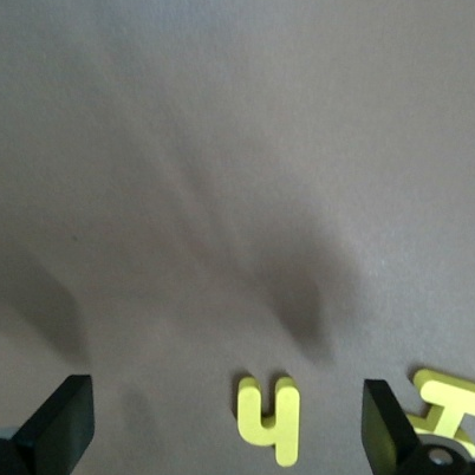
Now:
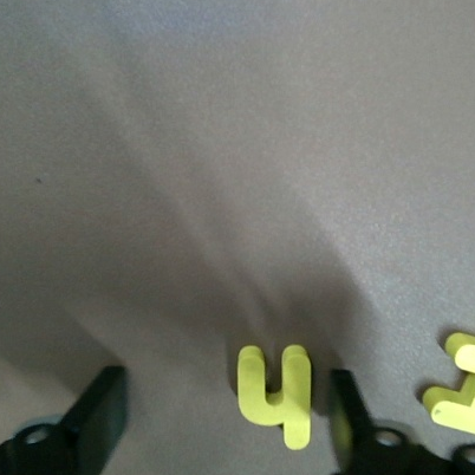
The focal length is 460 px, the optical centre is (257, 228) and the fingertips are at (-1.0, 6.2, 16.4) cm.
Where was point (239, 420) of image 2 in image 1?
[237, 440]
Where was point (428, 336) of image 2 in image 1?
[398, 371]
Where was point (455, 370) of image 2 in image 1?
[421, 401]
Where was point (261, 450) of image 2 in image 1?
[256, 466]
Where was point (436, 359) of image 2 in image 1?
[405, 391]
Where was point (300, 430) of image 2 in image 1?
[290, 450]
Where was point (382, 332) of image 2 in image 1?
[359, 366]
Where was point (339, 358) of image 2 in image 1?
[322, 389]
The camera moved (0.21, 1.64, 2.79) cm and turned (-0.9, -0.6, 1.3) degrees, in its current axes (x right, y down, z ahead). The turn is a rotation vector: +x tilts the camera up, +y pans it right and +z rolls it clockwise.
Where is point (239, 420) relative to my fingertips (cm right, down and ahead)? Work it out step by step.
In image 1: (237, 440)
Lens distortion: small
Corrected for the turn = (237, 440) rotated by (0.9, 0.6, -1.3) degrees = (247, 432)
Disparity in y = 432 − 420 = 12 px
Pixels from centre = 432 − 228 = 204 px
Depth = (focal length × move down − pixels from centre × move ahead) / disparity = (460 × 1.64 − 204 × 2.79) / 12 = (754.4 − 569.16) / 12 = 185.24 / 12 = 15.4 cm
Right of the camera = (x − centre x) × depth / focal length = (239 − 257) × 15.4 / 460 = -0.6 cm
Down from the camera = (y − centre y) × depth / focal length = (420 − 228) × 15.4 / 460 = 6.4 cm
From the fingertips = (right, down, depth) − fingertips = (-0.6, 6.4, 15.4) − (-1.0, 6.2, 16.4) = (0.4, 0.2, -1.0) cm
Would closing now pinch that exact spot? yes
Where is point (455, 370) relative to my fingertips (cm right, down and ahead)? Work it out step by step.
In image 1: (421, 401)
Lens distortion: small
Corrected for the turn = (421, 401) rotated by (0.9, 0.6, -1.3) degrees = (429, 390)
Disparity in x = 429 − 455 = -26 px
Pixels from centre = 429 − 257 = 172 px
Depth = (focal length × move right − pixels from centre × move ahead) / disparity = (460 × 0.21 − 172 × 2.79) / (-26) = (96.6 − 479.88) / (-26) = -383.28 / (-26) = 14.7 cm
Right of the camera = (x − centre x) × depth / focal length = (455 − 257) × 14.7 / 460 = 6.3 cm
Down from the camera = (y − centre y) × depth / focal length = (370 − 228) × 14.7 / 460 = 4.5 cm
From the fingertips = (right, down, depth) − fingertips = (6.3, 4.5, 14.7) − (-1.0, 6.2, 16.4) = (7.3, -1.7, -1.7) cm
Would closing now pinch that exact spot? no
